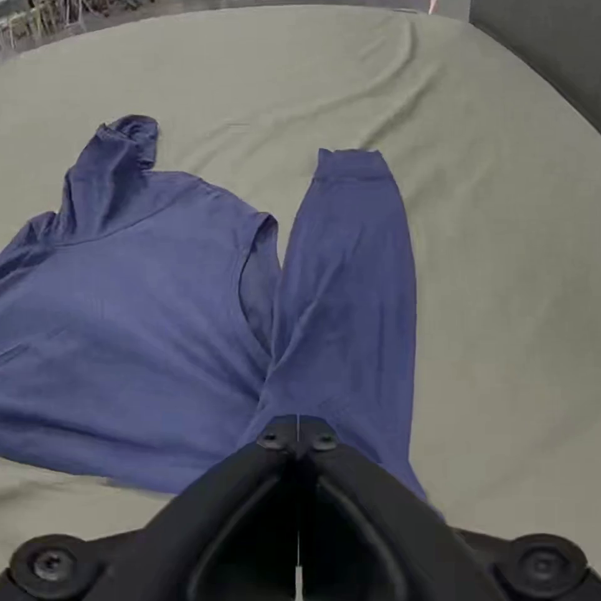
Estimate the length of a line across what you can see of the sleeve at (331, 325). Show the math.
Physical size ≈ 12.0 cm
Edges: (275, 327), (417, 322)
Size in pixels = √((417 - 275)² + (327 - 322)²) = 142 px
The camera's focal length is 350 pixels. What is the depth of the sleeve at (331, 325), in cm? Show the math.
Distance = focal length · physical size / size in pixels = 350 · 12.0 / 142 = 29.6 cm
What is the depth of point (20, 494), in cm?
19.3
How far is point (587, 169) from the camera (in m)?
0.430
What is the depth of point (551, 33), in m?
0.581
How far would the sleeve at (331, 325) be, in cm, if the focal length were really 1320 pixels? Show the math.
Distance = focal length · physical size / size in pixels = 1320 · 12.0 / 142 = 111.5 cm
